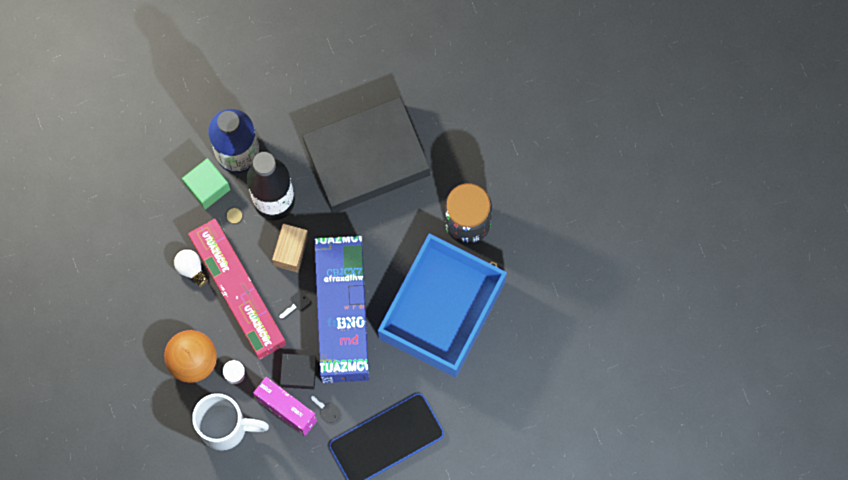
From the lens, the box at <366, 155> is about 4.0 meters away.
